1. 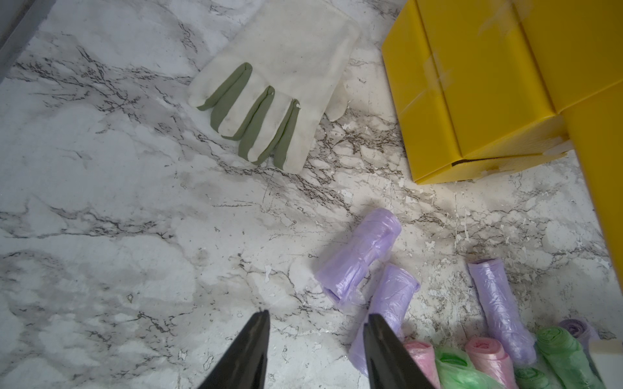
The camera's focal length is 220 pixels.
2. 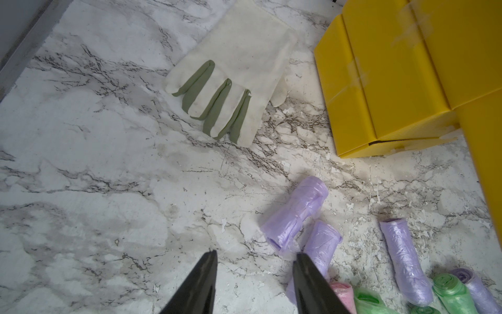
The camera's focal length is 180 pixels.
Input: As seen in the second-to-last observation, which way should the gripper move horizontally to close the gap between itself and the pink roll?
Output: Right
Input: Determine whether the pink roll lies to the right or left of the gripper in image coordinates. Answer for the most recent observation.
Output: Right
